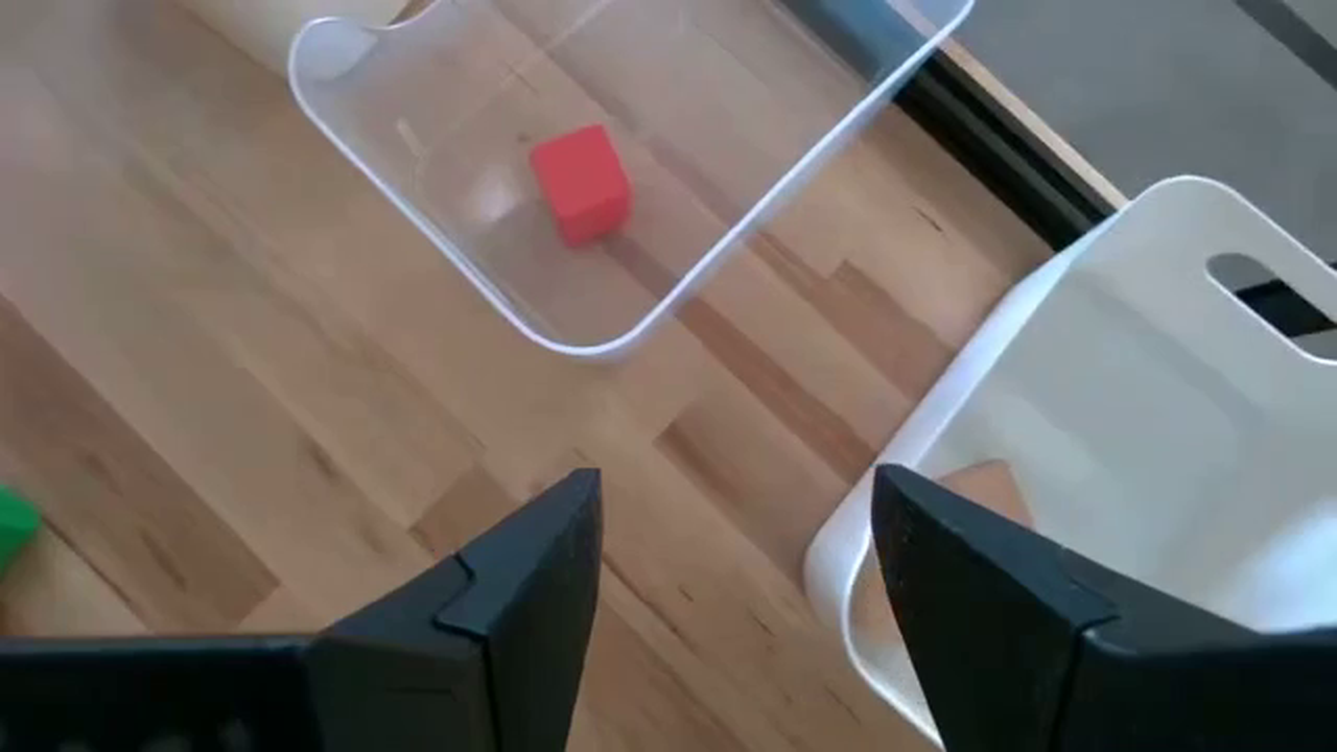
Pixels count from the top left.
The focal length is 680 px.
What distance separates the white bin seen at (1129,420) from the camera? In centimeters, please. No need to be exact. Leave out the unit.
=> 29
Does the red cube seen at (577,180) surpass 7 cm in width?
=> No.
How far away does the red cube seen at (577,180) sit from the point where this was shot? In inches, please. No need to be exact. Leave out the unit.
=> 10
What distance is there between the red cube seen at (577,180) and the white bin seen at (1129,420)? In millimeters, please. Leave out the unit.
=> 250
